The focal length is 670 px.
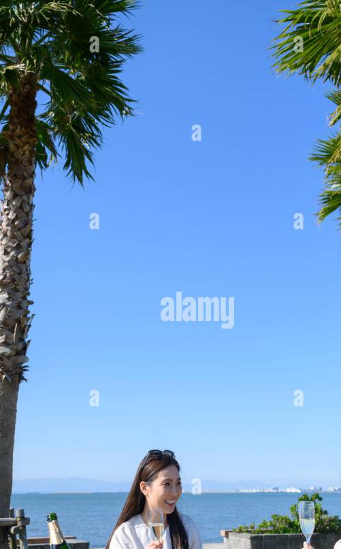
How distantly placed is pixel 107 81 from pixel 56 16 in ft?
3.57

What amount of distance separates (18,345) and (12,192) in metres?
1.95

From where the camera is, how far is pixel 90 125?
32.7ft

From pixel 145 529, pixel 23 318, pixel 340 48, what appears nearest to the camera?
pixel 145 529

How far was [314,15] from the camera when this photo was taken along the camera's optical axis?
24.6ft

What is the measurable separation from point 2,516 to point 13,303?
8.63 feet

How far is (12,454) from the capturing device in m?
8.31

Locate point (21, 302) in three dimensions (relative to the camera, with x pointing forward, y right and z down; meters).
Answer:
(8.54, -1.87, 0.36)

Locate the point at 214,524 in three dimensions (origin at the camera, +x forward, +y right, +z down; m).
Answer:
(68.62, 4.63, 26.34)

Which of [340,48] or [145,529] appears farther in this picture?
[340,48]

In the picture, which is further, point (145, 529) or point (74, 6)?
point (74, 6)

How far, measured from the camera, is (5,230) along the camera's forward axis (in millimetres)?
8720

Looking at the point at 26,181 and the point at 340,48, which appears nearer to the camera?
the point at 340,48

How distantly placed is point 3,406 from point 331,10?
5808 millimetres

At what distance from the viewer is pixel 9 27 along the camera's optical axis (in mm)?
8674

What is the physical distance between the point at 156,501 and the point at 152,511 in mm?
600

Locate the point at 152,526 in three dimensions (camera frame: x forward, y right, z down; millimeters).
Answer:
(2788, -80, 1073)

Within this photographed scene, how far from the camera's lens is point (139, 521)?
348cm

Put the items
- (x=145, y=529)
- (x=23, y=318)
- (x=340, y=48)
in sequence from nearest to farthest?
(x=145, y=529) → (x=340, y=48) → (x=23, y=318)

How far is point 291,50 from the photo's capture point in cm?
758

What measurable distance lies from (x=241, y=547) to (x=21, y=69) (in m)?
10.5

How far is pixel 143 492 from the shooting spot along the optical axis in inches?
136

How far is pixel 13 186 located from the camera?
8797 mm
